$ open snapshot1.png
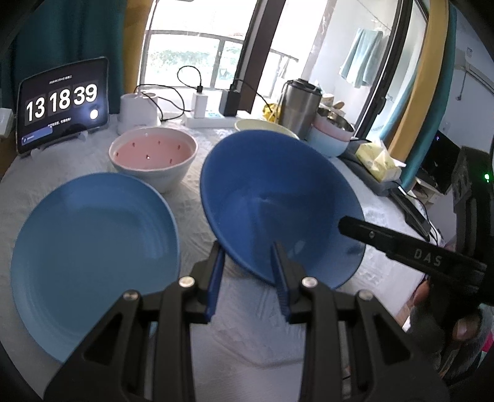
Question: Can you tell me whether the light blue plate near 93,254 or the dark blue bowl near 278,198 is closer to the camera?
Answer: the light blue plate

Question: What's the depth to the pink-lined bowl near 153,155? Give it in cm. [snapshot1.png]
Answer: 26.5 centimeters

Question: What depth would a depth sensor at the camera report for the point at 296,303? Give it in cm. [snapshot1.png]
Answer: 7.1 centimeters

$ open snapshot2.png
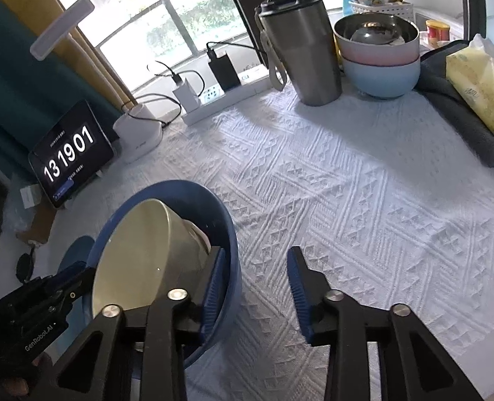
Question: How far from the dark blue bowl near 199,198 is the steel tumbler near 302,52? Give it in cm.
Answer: 22.3 centimeters

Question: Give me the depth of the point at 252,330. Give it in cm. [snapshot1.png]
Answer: 14.1 centimeters

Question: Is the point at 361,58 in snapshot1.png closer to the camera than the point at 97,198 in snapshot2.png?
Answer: no

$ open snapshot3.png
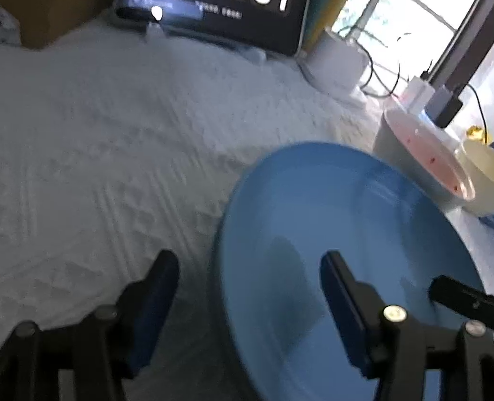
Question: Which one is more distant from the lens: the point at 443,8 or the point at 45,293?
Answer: the point at 443,8

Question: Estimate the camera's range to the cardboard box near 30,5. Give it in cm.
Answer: 15.7 centimeters

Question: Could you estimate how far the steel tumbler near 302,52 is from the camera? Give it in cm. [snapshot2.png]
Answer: 23.5 centimeters

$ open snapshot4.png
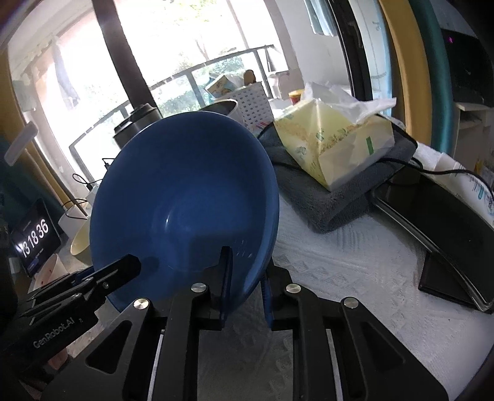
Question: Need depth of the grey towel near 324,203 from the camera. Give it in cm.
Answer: 15.5 centimeters

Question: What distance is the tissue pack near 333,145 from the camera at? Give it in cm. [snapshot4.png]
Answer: 14.0 centimeters

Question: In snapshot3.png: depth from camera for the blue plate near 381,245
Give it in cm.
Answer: 17.8 centimeters

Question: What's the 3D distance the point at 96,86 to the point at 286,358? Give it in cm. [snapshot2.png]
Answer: 57.4 centimeters

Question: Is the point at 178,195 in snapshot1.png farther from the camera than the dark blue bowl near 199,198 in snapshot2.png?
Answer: yes

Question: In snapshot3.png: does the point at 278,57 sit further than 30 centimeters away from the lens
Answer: yes

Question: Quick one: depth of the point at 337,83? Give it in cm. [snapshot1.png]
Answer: 206.1 centimeters

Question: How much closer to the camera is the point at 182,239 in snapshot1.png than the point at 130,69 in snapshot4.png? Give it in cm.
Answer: 15.6 centimeters

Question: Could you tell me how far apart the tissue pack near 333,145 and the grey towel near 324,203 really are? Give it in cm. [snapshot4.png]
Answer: 5.1 centimeters

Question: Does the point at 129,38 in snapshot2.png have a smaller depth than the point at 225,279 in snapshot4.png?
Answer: no

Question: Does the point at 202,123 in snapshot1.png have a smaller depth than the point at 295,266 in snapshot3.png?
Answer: no

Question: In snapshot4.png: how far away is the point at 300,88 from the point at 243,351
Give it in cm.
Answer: 224.8 centimeters

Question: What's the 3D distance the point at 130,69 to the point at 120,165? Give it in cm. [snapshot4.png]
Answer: 42.3 centimeters

